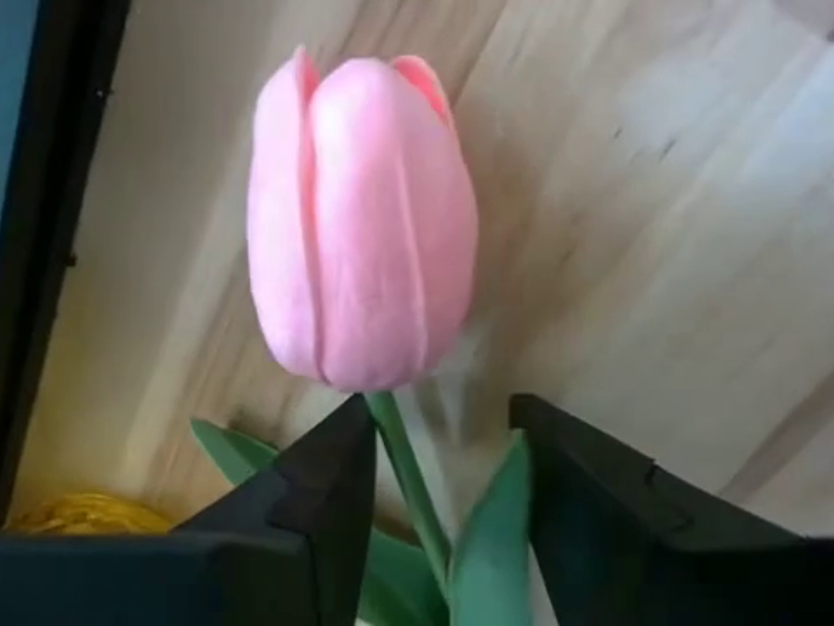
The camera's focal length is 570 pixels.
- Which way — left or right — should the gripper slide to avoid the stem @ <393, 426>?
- Right
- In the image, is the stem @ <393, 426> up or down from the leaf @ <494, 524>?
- Up
